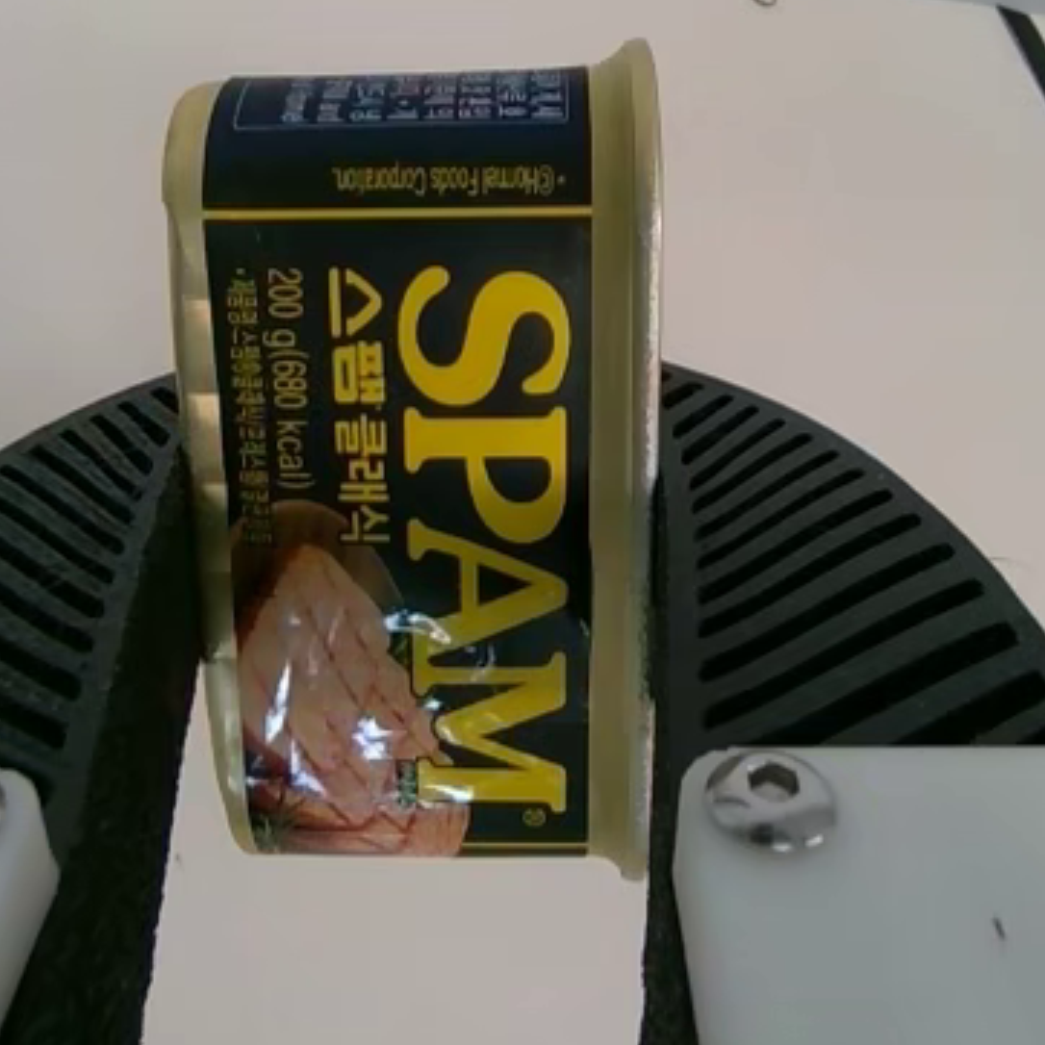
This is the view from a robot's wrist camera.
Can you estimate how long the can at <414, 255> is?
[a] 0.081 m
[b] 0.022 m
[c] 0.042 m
a
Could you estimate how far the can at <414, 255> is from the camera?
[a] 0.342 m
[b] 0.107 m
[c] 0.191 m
b
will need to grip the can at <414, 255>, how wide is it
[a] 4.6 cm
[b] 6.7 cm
a
